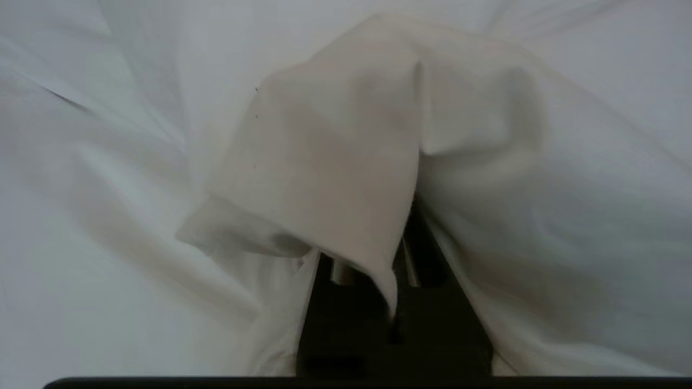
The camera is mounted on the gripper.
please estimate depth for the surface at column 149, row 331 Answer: 20.6 centimetres
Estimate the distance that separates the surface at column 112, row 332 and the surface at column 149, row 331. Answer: 2.5 centimetres
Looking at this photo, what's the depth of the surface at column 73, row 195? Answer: 24.0 centimetres
